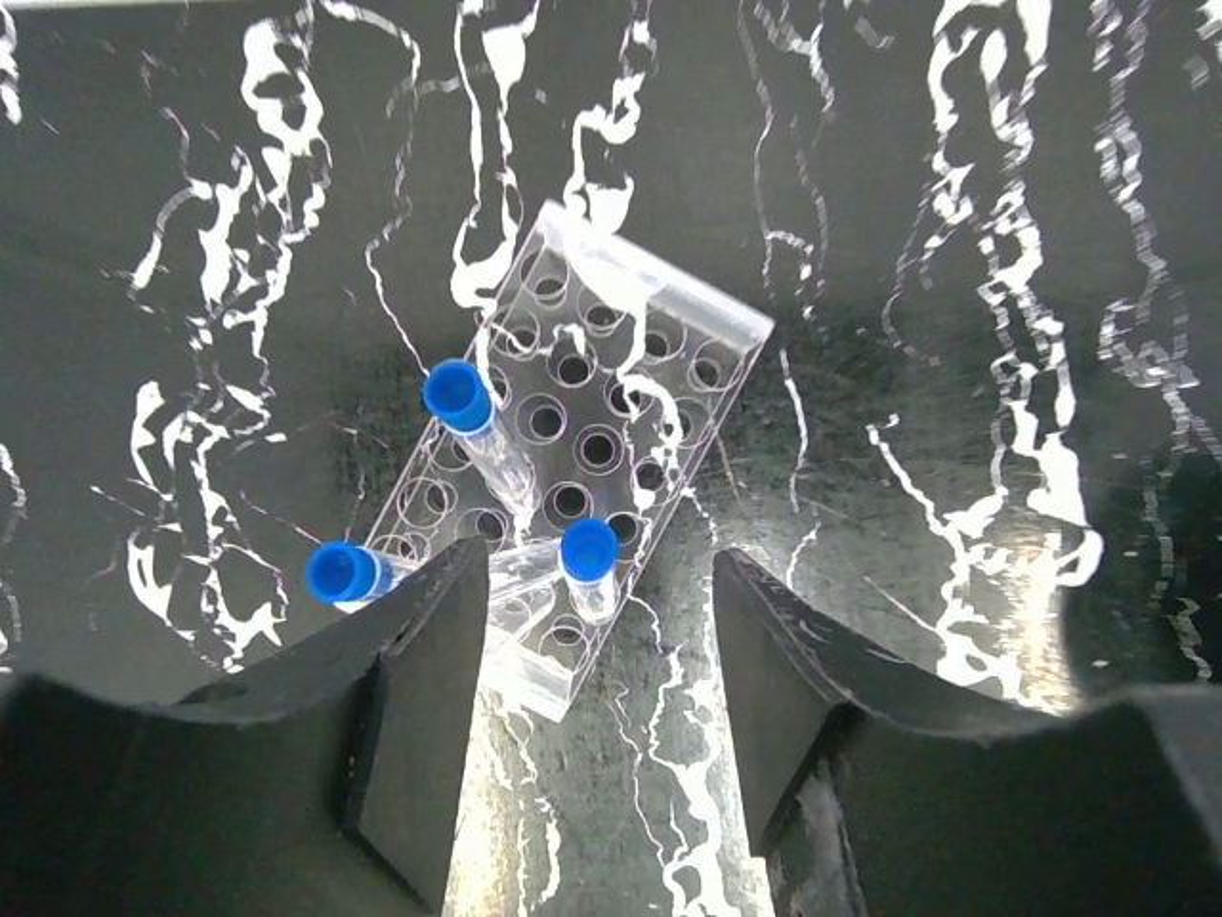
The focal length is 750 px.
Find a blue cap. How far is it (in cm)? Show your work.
Location: (455, 392)
Edge pixels: (439, 417), (480, 377)
Apparent span = √((480 - 439)² + (417 - 377)²) = 57 px
Physical span ≈ 1.2 cm
Distance = focal length · physical span / apparent span = 750 · 1.2 / 57 = 15.8 cm
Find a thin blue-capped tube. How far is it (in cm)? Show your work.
Location: (587, 543)
Edge pixels: (564, 572), (613, 572)
Apparent span = 613 - 564 = 49 px
Physical span ≈ 1.1 cm
Distance = focal length · physical span / apparent span = 750 · 1.1 / 49 = 16.8 cm
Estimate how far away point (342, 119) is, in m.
0.247
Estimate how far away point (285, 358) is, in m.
0.249
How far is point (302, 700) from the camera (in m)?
0.071
